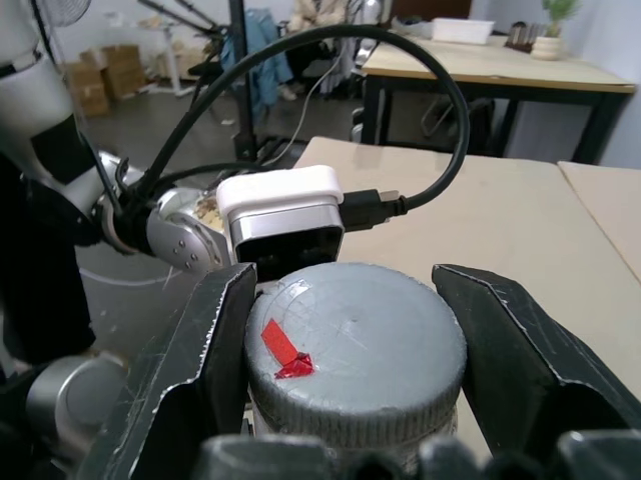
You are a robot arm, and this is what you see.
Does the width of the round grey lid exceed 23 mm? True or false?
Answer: true
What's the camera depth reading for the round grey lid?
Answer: 77 mm
